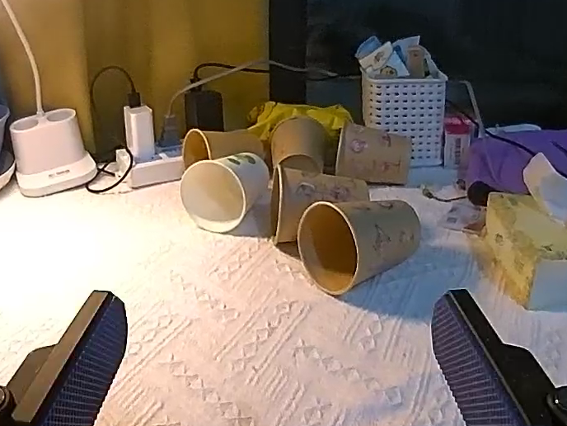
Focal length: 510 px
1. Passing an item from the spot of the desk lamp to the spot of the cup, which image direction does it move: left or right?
right
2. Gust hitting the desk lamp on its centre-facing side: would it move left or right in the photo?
left
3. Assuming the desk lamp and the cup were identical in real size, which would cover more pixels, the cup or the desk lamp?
the cup
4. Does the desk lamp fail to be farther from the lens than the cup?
no
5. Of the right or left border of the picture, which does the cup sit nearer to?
right
